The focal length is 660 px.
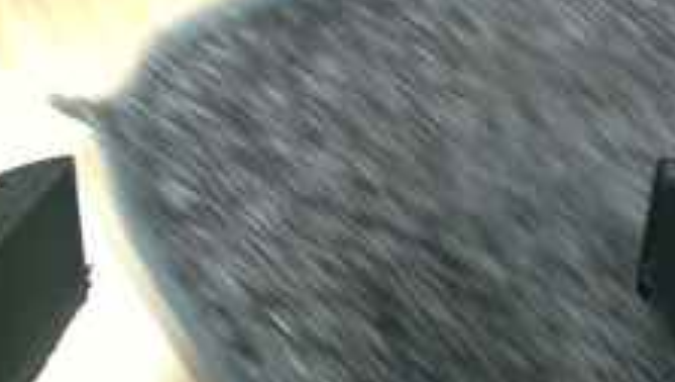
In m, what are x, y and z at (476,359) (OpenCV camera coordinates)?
(0.026, 0.031, 0.128)

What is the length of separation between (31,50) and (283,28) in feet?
0.210

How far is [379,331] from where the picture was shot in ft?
0.427

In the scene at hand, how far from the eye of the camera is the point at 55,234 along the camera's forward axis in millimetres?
83

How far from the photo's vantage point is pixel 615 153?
146mm

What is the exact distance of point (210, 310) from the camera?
0.132 metres

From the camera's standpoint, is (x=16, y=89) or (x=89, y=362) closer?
(x=89, y=362)

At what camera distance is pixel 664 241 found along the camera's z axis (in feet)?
0.306

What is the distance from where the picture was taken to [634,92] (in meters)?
0.153

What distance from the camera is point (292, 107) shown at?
5.97 inches

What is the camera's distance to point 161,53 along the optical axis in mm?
159

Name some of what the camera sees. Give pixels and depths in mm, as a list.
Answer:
- grey mat (573,156): 145 mm

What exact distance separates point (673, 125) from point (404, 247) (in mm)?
67

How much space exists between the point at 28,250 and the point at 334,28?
0.339 ft

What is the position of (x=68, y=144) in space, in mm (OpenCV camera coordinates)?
(-63, -11, 149)

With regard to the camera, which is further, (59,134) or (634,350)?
(59,134)

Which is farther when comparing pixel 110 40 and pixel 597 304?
pixel 110 40

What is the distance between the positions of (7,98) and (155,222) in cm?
5.3
